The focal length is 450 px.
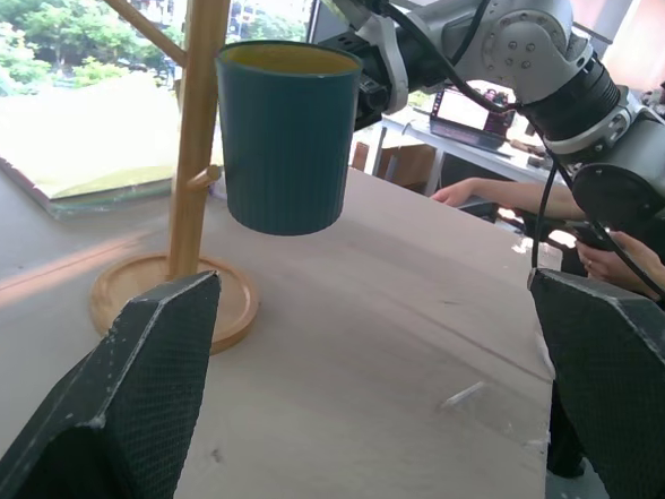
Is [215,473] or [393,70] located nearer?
[215,473]

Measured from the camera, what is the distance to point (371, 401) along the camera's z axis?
0.997 feet

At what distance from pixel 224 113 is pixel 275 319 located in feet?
0.58

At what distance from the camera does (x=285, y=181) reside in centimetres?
24.7

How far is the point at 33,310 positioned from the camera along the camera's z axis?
0.30 m

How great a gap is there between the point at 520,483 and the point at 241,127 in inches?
10.66

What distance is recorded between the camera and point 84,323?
303 mm

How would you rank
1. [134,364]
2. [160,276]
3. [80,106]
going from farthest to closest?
1. [80,106]
2. [160,276]
3. [134,364]

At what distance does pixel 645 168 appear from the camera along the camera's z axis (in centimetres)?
30.8

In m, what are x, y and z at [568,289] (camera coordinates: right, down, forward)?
(0.046, 0.008, 0.086)

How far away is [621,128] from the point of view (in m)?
0.32

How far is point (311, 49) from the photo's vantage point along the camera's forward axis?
262 millimetres

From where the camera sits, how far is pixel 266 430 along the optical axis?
0.26 m

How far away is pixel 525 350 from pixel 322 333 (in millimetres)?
190

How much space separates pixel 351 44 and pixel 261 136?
10.8 cm

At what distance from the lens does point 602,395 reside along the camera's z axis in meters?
0.07

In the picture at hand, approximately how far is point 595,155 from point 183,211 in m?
0.30

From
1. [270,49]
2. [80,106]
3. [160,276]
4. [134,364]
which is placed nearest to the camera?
[134,364]

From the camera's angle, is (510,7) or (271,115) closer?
(271,115)

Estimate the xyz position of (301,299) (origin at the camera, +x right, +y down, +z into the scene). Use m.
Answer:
(-0.027, 0.044, 0.394)

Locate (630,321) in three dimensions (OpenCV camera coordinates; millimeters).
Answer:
(46, 11, 67)

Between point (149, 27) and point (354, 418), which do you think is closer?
point (149, 27)

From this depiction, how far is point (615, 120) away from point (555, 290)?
0.29 m
